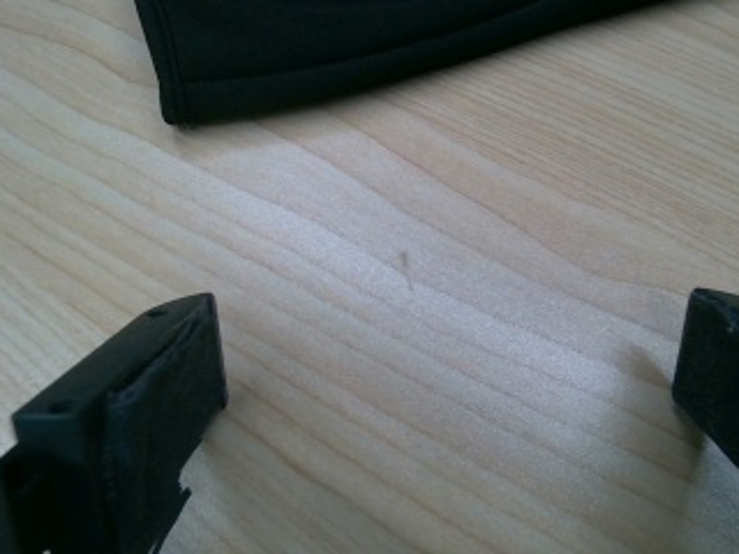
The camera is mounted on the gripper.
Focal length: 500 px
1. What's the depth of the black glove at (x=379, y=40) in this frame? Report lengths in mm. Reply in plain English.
133 mm.
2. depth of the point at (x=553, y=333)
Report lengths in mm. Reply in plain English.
Maybe 102 mm.
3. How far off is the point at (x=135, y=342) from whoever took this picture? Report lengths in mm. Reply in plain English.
That's 67 mm.
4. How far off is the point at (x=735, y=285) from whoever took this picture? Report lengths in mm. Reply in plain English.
About 105 mm.
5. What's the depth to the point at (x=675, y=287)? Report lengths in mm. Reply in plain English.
About 105 mm from the camera.
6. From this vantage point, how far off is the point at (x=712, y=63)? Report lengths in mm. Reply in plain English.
It's about 137 mm away.
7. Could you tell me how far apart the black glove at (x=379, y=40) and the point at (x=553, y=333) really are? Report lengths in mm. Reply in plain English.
I get 88 mm.
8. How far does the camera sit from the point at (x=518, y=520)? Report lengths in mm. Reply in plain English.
Roughly 86 mm from the viewpoint.
